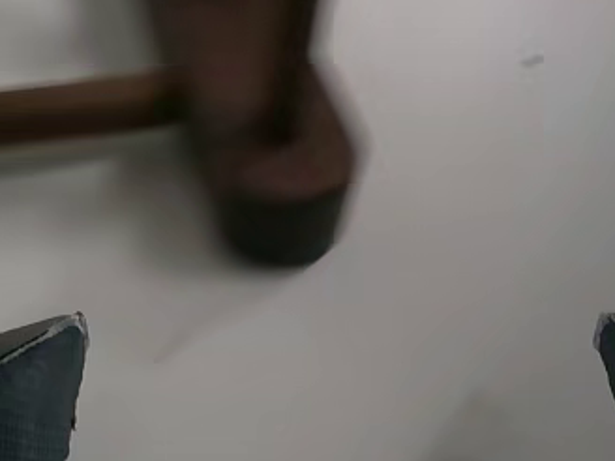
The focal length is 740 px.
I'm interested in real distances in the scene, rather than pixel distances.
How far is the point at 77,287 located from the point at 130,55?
61 millimetres

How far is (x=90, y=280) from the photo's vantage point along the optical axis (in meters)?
0.124

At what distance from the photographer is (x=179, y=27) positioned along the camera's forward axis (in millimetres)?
138

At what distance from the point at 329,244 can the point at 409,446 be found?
3.9 centimetres

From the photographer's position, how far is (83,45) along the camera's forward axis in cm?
16.1

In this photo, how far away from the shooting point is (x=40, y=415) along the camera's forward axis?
3.18 inches

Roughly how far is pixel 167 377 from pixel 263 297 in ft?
0.074

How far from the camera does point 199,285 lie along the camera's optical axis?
12.7 cm

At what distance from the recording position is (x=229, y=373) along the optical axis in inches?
4.59

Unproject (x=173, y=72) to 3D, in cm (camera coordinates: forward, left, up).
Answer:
(13.9, 2.5, 3.0)

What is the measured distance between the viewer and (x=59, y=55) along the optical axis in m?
0.158

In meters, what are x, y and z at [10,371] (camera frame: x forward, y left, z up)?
(0.075, 0.031, -0.015)

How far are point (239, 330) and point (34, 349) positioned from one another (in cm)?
4.5

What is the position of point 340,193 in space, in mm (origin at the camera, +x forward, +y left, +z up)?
(123, -5, 6)

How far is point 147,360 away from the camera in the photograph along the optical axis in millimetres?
116

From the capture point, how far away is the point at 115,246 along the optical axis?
0.129 metres

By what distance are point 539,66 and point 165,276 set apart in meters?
0.101
